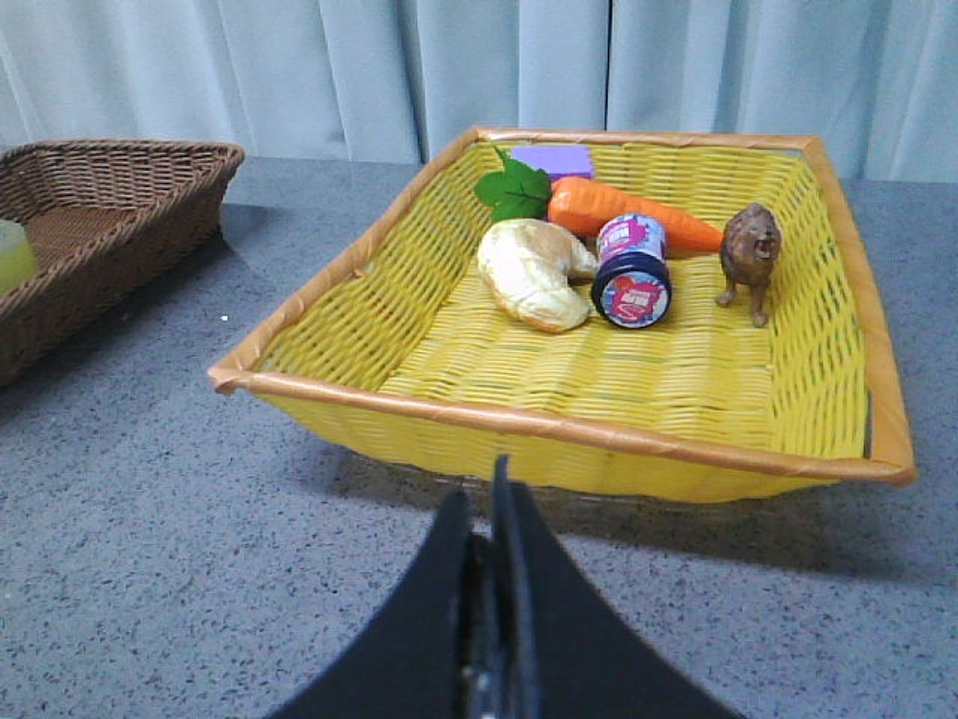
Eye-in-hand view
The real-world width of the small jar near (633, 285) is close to 1.6 in.
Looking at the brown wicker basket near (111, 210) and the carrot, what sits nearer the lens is the carrot.
